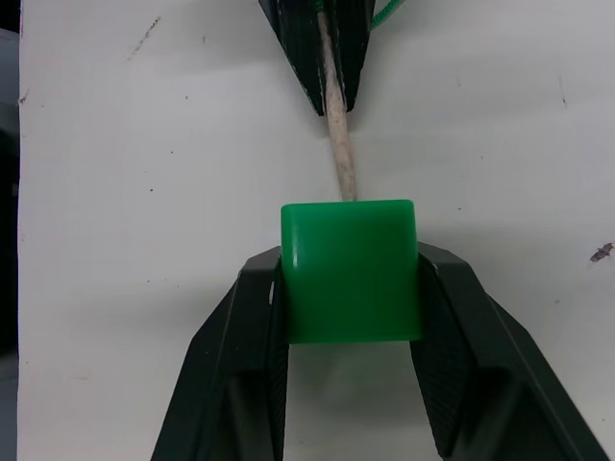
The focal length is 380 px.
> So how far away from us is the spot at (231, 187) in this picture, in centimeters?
Close to 11.6 centimeters.
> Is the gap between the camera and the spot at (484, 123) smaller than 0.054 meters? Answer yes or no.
No
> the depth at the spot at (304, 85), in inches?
The camera is 4.1 inches from the spot at (304, 85).
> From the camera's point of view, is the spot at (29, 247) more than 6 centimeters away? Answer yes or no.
Yes
